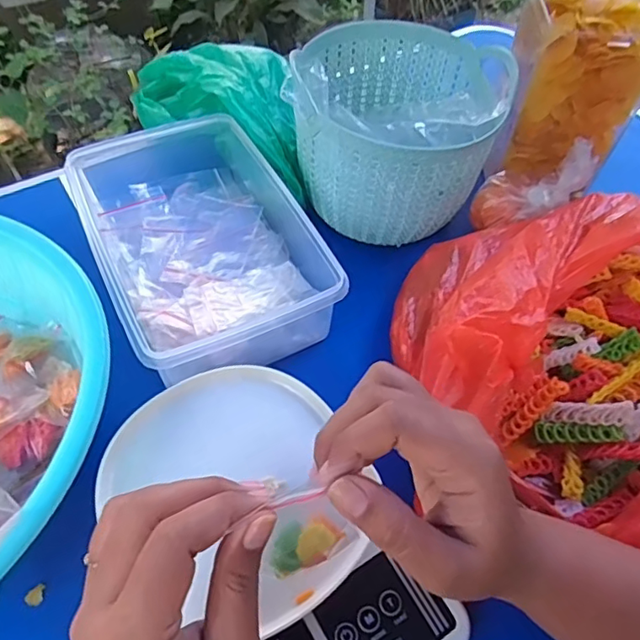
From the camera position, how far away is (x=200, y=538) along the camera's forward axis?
19.8 cm

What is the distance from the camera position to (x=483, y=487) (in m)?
0.222

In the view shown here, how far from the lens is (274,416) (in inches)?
13.99

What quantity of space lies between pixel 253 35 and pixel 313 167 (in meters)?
1.333

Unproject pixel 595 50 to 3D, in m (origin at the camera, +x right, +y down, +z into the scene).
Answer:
(0.211, -0.207, 0.412)

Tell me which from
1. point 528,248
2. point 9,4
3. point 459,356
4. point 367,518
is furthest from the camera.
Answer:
point 9,4

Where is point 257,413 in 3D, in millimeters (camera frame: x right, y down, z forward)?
(-41, 61, 355)

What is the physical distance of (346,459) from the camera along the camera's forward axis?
0.723ft

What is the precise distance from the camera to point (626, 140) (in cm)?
65.9

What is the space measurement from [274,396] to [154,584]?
0.173m

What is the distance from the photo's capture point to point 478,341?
33.0 cm

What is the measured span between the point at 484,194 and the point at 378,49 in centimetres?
17.3

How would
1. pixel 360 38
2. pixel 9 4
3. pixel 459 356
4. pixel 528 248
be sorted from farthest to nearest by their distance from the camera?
pixel 9 4
pixel 360 38
pixel 528 248
pixel 459 356

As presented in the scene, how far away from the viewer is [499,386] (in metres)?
0.348

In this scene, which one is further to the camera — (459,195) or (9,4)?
(9,4)

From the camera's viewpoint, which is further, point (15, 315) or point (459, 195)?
point (459, 195)

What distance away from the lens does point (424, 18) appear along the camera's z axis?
1.525 meters

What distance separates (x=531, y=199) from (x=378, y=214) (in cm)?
14.3

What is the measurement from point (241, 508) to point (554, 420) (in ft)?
0.849

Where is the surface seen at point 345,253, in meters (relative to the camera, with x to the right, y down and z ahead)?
(0.024, -0.061, 0.499)

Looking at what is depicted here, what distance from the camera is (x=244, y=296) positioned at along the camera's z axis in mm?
424

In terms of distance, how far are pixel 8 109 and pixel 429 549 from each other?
1.371m

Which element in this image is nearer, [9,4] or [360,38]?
[360,38]
